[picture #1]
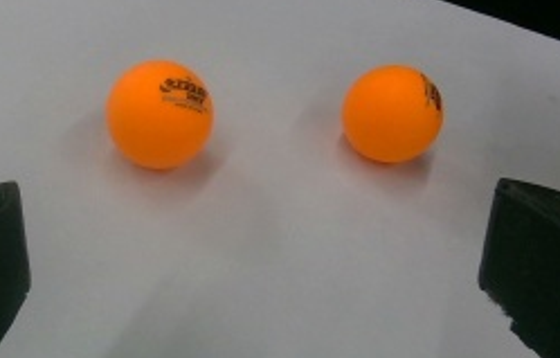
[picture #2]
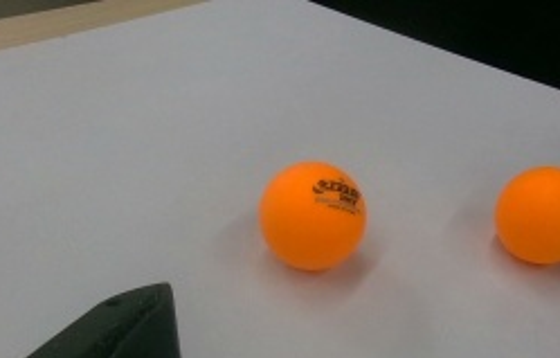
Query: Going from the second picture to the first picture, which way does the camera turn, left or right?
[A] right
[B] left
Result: A
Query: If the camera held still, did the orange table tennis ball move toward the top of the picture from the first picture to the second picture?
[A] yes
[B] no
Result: B
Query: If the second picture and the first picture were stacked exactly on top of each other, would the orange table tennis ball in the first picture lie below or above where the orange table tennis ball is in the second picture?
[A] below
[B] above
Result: B
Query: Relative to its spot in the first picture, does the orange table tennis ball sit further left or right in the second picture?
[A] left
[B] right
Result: B
